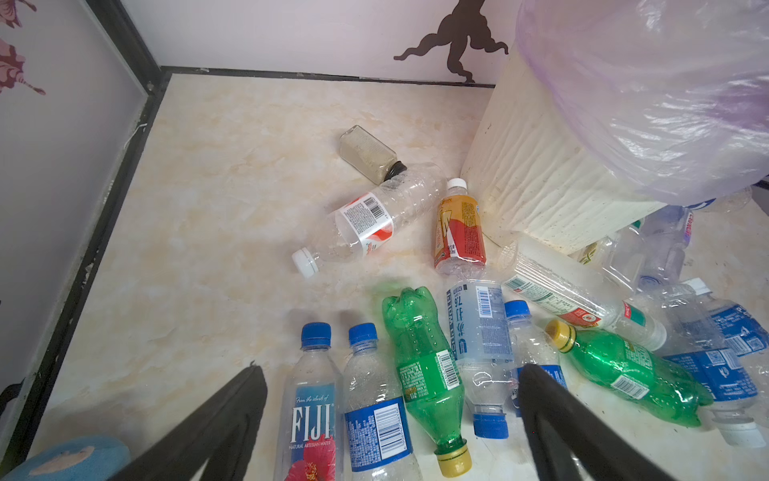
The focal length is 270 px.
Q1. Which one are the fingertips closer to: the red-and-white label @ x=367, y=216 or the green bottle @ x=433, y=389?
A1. the green bottle

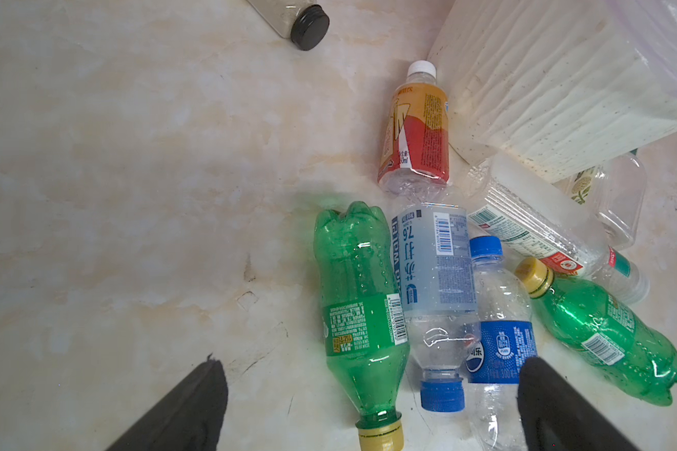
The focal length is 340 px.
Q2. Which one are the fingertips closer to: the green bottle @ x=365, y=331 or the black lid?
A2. the green bottle

